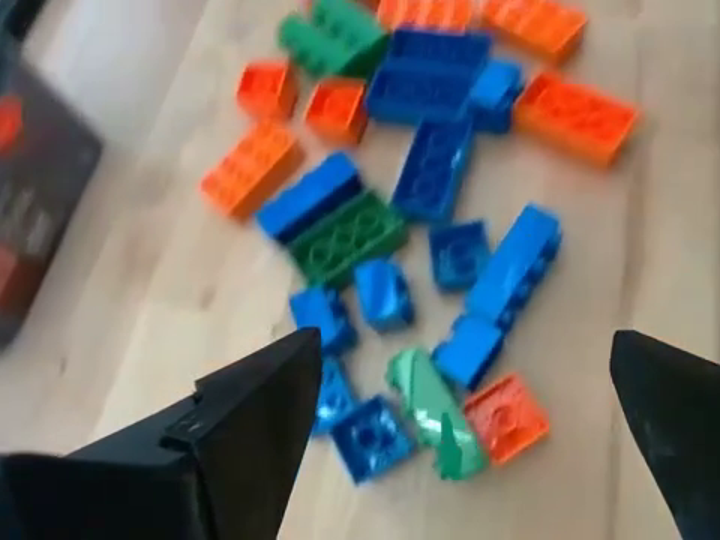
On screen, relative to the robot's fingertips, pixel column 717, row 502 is lower.
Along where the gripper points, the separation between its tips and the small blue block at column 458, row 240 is 6 inches.
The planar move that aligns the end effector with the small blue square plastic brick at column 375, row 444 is 1 inch left and 4 inches down.
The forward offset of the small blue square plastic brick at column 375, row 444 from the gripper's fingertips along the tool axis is 4 inches.
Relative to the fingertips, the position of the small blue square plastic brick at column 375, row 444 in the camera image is lower.
